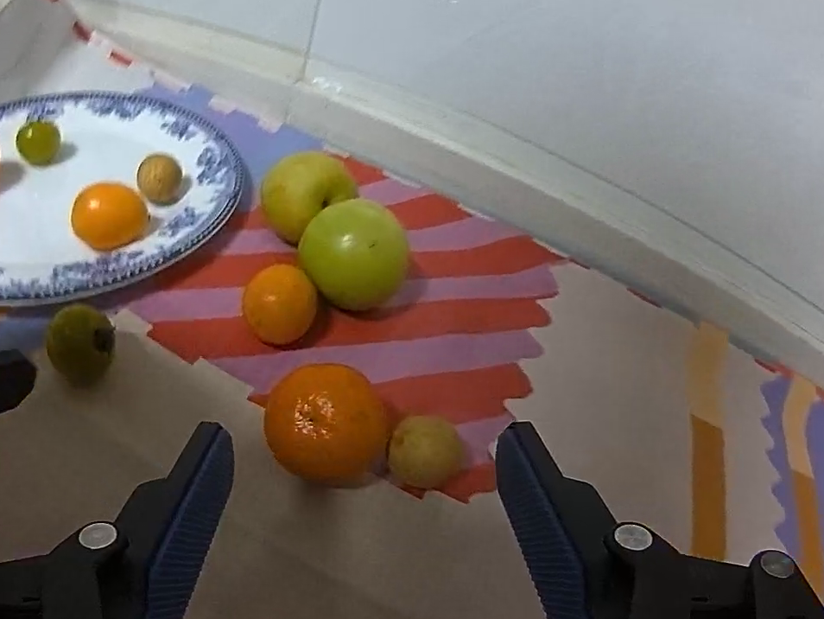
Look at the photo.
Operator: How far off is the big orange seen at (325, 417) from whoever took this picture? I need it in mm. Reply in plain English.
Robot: The depth of the big orange seen at (325, 417) is 164 mm.
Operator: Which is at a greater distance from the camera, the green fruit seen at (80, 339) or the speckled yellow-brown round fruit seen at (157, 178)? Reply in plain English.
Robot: Between the green fruit seen at (80, 339) and the speckled yellow-brown round fruit seen at (157, 178), the greater distance from the camera belongs to the speckled yellow-brown round fruit.
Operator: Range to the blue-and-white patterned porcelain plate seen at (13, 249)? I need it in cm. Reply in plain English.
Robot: In this image, the depth of the blue-and-white patterned porcelain plate seen at (13, 249) is roughly 22.0 cm.
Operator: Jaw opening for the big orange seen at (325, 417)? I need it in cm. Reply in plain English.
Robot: For the big orange seen at (325, 417), the width is 4.1 cm.
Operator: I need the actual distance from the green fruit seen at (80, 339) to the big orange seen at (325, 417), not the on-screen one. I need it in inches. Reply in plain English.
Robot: The estimated distance from the big orange seen at (325, 417) to the green fruit seen at (80, 339) is 3.6 in.
